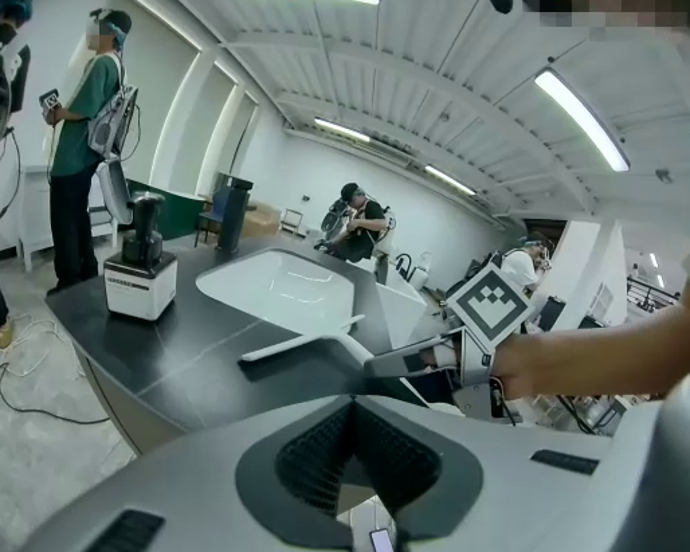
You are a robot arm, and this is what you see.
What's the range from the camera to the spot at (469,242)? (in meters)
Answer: 4.86 meters
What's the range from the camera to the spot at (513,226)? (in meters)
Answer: 4.41 meters
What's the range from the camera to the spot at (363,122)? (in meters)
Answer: 3.38 meters
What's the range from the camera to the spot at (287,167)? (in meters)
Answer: 4.97 meters
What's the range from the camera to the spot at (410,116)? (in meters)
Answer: 2.86 meters
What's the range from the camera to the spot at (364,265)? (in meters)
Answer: 2.17 meters
